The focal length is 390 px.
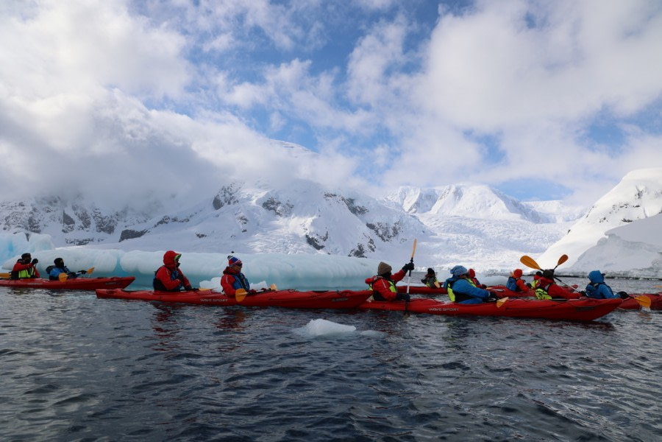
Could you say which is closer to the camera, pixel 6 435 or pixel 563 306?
pixel 6 435

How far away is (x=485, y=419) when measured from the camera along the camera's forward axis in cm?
404

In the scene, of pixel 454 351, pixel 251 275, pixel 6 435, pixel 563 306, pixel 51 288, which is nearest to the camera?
pixel 6 435

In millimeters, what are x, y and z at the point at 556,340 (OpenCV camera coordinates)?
(4560, 2418, 7965)

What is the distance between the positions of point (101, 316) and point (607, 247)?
56.0 m

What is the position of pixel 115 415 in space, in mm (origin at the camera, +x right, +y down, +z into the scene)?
(-2144, 1925, 3910)

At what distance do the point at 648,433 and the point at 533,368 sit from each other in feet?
6.84

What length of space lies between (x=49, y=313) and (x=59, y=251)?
56.4 feet

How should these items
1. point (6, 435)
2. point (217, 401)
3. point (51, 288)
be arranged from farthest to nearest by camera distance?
point (51, 288) > point (217, 401) > point (6, 435)

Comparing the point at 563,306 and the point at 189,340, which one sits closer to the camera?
the point at 189,340

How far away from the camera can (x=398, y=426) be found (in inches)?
150

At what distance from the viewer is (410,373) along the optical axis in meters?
5.56

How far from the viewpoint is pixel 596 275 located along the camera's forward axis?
11273mm

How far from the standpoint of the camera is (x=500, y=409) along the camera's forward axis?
4.29 m

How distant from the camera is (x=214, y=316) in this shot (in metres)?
10.3

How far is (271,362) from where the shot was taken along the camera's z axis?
231 inches

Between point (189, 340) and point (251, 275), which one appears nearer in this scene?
point (189, 340)

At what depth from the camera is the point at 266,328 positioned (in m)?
8.59

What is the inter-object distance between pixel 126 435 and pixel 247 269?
16216 millimetres

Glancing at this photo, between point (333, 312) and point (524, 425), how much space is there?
25.4ft

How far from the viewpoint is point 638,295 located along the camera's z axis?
13.5 metres

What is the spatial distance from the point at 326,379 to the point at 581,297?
9.40 m

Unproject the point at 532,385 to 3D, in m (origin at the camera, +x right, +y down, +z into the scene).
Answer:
(2.63, 2.14, 5.12)
